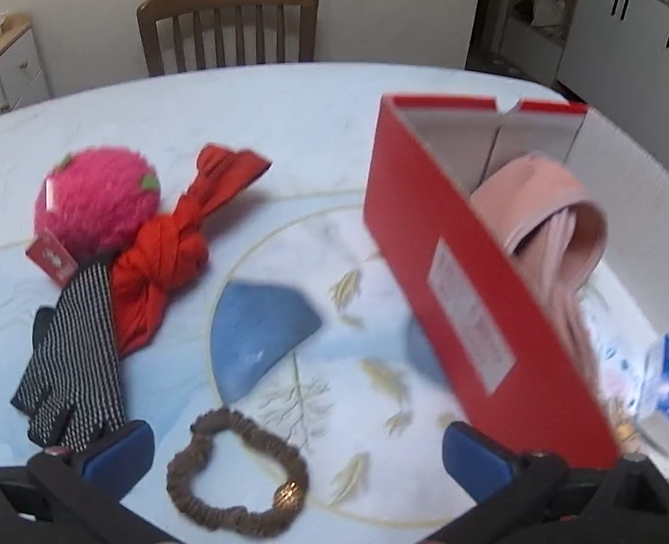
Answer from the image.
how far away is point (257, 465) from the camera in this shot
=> 20.5 cm
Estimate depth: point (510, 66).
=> 246.5 cm
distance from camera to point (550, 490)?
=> 7.5 cm
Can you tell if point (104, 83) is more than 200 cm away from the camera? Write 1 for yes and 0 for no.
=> 0
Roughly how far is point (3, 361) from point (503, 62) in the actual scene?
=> 300.6 cm
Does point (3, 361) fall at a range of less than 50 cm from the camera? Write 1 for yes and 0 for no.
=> 1
